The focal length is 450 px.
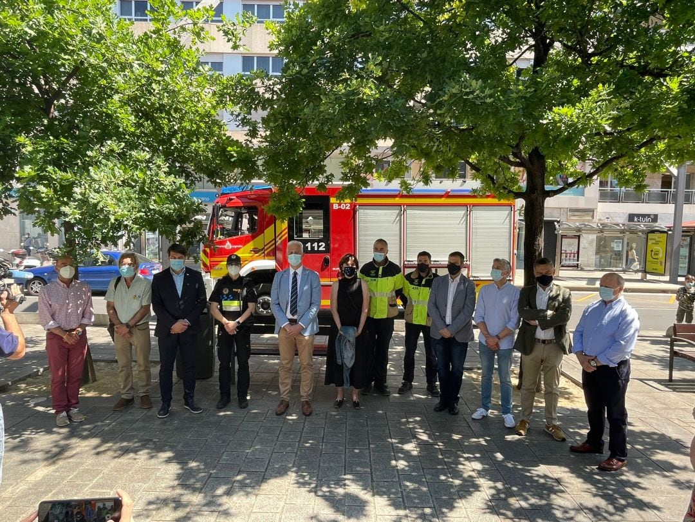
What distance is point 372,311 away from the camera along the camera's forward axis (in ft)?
19.4

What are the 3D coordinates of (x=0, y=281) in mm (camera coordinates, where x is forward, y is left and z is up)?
(3822, 2938, -172)

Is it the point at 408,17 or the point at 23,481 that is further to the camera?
the point at 408,17

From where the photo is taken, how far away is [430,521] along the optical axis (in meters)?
3.41

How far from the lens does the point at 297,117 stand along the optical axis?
5.63 metres

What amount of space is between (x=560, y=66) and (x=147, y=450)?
6088mm

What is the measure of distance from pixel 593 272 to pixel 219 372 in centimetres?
2496

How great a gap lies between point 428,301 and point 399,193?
21.9 ft

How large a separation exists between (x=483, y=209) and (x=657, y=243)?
14129 mm

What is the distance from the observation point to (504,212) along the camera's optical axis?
39.9 ft

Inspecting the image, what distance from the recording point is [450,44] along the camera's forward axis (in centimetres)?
506

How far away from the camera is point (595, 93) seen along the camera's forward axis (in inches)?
163

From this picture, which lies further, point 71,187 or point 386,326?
point 386,326

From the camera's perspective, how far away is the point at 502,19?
5016 mm

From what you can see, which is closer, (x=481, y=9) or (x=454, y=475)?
(x=454, y=475)

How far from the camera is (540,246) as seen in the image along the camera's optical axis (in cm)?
614

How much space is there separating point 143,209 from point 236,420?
2.61m

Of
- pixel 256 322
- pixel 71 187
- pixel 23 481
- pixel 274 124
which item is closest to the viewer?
pixel 23 481

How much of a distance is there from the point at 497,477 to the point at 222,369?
11.0ft

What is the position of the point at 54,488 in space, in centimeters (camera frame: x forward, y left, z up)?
(378, 245, -190)

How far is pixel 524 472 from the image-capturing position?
4.13 m

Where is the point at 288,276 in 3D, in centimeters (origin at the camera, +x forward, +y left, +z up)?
(555, 72, -19)

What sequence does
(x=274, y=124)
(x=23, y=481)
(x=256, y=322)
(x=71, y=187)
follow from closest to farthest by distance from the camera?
1. (x=23, y=481)
2. (x=71, y=187)
3. (x=274, y=124)
4. (x=256, y=322)
